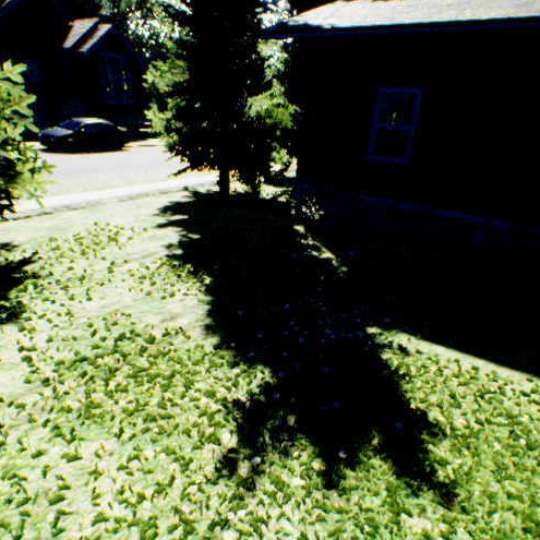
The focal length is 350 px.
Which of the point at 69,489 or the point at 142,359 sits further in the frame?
the point at 142,359

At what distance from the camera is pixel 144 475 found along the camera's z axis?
2.93 meters

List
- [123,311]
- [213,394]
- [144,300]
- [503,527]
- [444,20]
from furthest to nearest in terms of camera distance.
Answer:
[444,20] > [144,300] > [123,311] > [213,394] > [503,527]

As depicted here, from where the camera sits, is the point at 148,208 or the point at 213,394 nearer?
the point at 213,394

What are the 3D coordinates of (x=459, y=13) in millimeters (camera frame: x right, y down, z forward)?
(3490, -4660, 6674)

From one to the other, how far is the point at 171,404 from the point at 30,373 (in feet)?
5.90

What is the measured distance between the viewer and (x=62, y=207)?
10240mm

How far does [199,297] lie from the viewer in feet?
19.8

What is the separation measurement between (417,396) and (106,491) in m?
3.34

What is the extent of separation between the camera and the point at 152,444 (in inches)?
130

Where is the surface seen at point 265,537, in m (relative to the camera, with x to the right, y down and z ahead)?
(-0.03, 2.08, 2.56)

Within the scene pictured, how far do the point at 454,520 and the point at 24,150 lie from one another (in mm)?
9213

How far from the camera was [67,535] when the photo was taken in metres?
2.55

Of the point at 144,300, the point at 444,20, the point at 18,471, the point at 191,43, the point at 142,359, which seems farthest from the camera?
the point at 191,43

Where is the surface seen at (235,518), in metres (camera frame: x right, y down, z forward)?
(-0.28, 2.02, 2.69)

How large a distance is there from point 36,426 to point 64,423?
0.29 m

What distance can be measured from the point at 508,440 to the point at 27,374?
5404mm

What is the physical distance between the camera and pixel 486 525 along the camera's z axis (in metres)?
2.67

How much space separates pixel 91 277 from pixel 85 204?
5.26 meters

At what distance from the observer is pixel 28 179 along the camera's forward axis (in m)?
7.00

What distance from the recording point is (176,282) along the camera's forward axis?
21.4 feet

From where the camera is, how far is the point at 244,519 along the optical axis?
2.68 meters

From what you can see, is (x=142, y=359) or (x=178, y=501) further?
(x=142, y=359)
